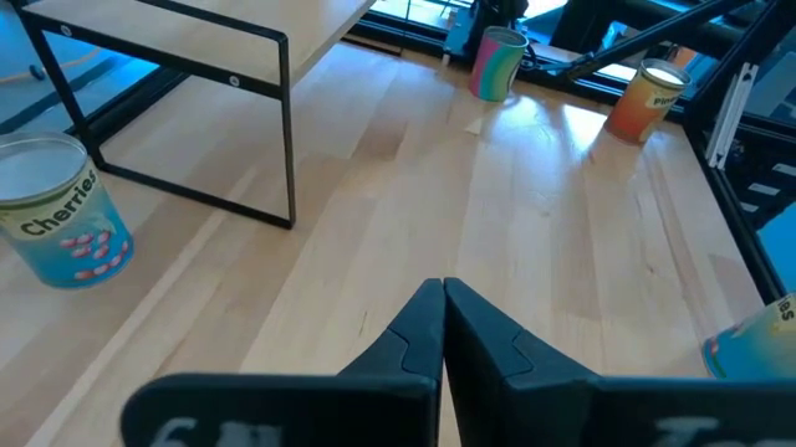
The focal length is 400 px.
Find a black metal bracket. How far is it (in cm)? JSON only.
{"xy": [37, 24], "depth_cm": 28.8}
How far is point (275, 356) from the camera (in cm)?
30.0
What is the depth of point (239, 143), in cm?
44.8
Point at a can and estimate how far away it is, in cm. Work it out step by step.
Pixel: (662, 80)
Edges: (623, 141), (670, 64)
Apparent span = √((670 - 623)² + (141 - 64)²) = 90 px
Real span ≈ 12.2 cm
Depth = focal length · real span / apparent span = 400 · 12.2 / 90 = 54.2 cm
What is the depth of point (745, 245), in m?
0.477
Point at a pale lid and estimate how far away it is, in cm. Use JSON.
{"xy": [42, 157], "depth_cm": 26.7}
